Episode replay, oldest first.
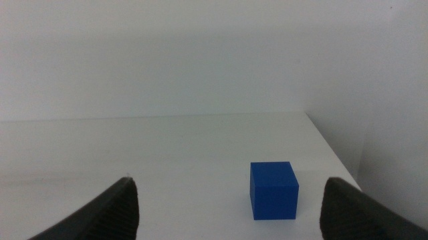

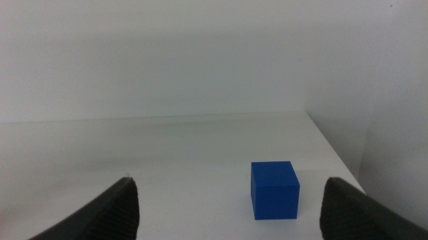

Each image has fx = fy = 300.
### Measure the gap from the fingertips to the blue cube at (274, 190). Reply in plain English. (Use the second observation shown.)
It measures 23.6 cm.

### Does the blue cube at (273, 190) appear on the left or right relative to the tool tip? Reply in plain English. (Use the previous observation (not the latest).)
From what I can see, right.

